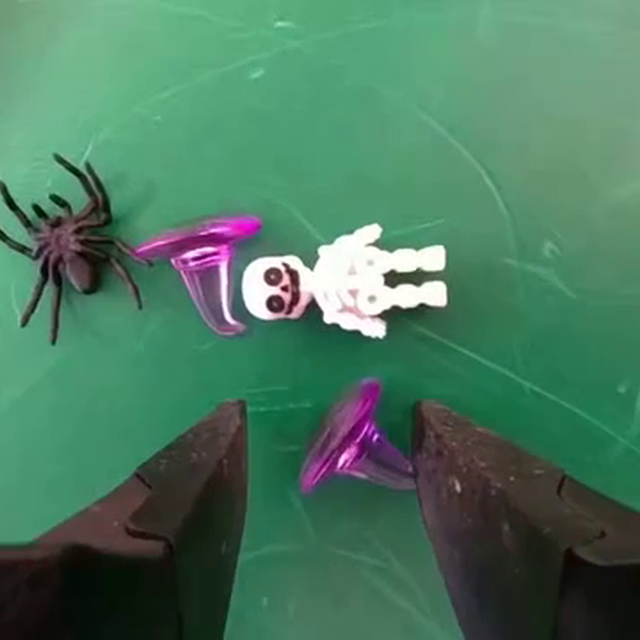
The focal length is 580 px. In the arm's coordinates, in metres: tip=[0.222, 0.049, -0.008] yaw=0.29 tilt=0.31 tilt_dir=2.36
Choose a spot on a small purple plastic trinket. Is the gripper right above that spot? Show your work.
Small purple plastic trinket: at (354, 452)
Spot straight below the gripper: (331, 426)
Error right in the picture ≈ 0.005 m
Error up in the picture ≈ -0.005 m
Picture right, in the arm's axes = (cos(yaw), sin(yaw)) = (cos(0.29), sin(0.29)) = (0.958, 0.286)
Picture up, in the arm's axes = (-sin(yaw), cos(yaw)) = (-0.286, 0.958)
Move = error right × picture right + error up × picture up = 0.005 × (0.958, 0.286) + (-0.005) × (-0.286, 0.958) = (0.006, -0.003) m
Goal = tip + move = (0.222, 0.049) + (0.006, -0.003) = (0.228, 0.046) m
Length of the move = √(0.006² + (-0.003)²) = 0.007 m
Lined up (within 0.02 m)? 0.007 < 0.02, so yes
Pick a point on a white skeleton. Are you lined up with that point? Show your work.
White skeleton: at (342, 285)
Spot straight below the gripper: (331, 426)
Error right in the picture ≈ 0.002 m
Error up in the picture ≈ 0.027 m
Picture right, in the arm's axes = (cos(yaw), sin(yaw)) = (cos(0.29), sin(0.29)) = (0.958, 0.286)
Picture up, in the arm's axes = (-sin(yaw), cos(yaw)) = (-0.286, 0.958)
Move = error right × picture right + error up × picture up = 0.002 × (0.958, 0.286) + 0.027 × (-0.286, 0.958) = (-0.006, 0.026) m
Goal = tip + move = (0.222, 0.049) + (-0.006, 0.026) = (0.216, 0.075) m
Length of the move = √((-0.006)² + 0.026²) = 0.027 m
Lined up (within 0.02 m)? 0.027 ≥ 0.02, so no
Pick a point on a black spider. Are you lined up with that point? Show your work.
Black spider: at (70, 256)
Spot straight below the gripper: (331, 426)
Error right in the picture ≈ -0.052 m
Error up in the picture ≈ 0.032 m
Picture right, in the arm's axes = (cos(yaw), sin(yaw)) = (cos(0.29), sin(0.29)) = (0.958, 0.286)
Picture up, in the arm's axes = (-sin(yaw), cos(yaw)) = (-0.286, 0.958)
Move = error right × picture right + error up × picture up = -0.052 × (0.958, 0.286) + 0.032 × (-0.286, 0.958) = (-0.059, 0.016) m
Goal = tip + move = (0.222, 0.049) + (-0.059, 0.016) = (0.163, 0.065) m
Length of the move = √((-0.059)² + 0.016²) = 0.061 m
Lined up (within 0.02 m)? 0.061 ≥ 0.02, so no
